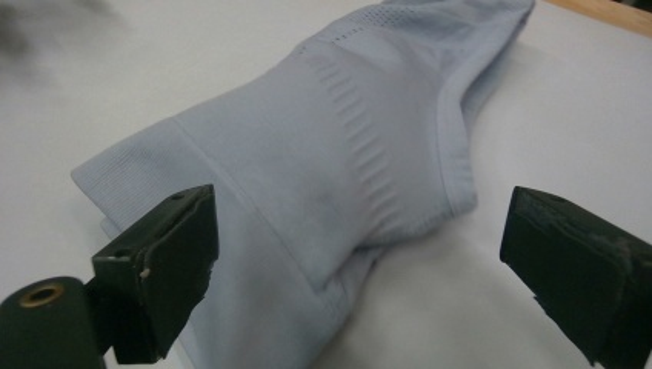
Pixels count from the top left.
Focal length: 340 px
Q: Work out whether the cloth near x=331, y=171 or the spot at x=82, y=60 is the more distant one.
A: spot at x=82, y=60
Q: What's the z-distance of the spot at x=611, y=234 from the camera in cm? Number only.
A: 6.6
Q: If I'm looking through this camera, how far away is the spot at x=226, y=146 in cm? Number only.
A: 16.1
Q: Who's closer to the camera, the spot at x=535, y=136 or the spot at x=166, y=97?
A: spot at x=535, y=136
